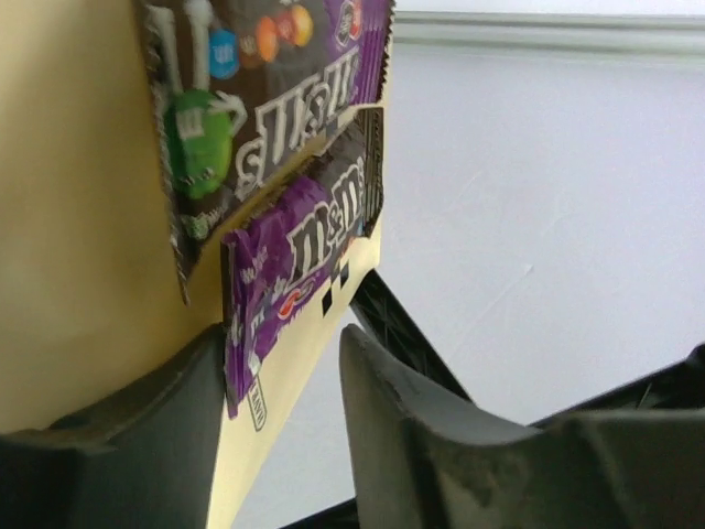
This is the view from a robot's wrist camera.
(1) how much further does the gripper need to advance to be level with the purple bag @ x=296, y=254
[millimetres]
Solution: It's 17 mm.
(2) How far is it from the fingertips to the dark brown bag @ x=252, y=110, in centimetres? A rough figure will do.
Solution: I estimate 7 cm.
